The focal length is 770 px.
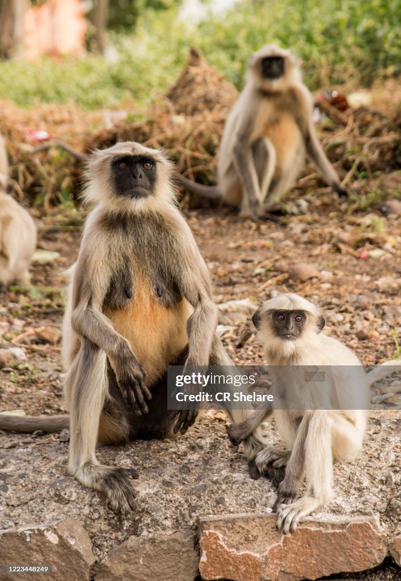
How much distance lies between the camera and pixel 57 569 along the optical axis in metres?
3.26

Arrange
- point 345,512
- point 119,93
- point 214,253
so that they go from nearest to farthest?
point 345,512
point 214,253
point 119,93

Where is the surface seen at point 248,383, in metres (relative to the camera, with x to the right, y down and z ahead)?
(0.27, 0.52, 4.26)

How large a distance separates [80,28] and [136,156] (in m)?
25.1

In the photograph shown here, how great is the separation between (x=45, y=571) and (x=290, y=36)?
10516mm

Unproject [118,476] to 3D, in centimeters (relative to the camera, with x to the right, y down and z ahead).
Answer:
(-35, 80, 328)

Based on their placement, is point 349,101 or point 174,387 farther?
point 349,101

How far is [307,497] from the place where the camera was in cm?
310

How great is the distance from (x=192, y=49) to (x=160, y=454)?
718 cm

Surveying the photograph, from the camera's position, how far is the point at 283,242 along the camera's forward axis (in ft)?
21.6

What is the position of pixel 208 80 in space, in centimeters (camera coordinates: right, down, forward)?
(10, -261, 955)

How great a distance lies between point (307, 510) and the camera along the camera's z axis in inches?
121

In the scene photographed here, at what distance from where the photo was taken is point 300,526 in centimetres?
315

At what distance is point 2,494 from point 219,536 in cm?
96

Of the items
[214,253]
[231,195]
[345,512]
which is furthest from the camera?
[231,195]

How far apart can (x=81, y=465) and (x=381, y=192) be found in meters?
4.71

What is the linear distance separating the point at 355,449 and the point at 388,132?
5572 millimetres

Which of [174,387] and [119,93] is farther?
[119,93]

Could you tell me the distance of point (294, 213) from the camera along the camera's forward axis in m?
7.31

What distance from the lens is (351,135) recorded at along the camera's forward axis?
8219mm

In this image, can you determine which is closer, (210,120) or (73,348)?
(73,348)

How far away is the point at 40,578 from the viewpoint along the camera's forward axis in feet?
10.7

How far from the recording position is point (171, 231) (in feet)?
11.8
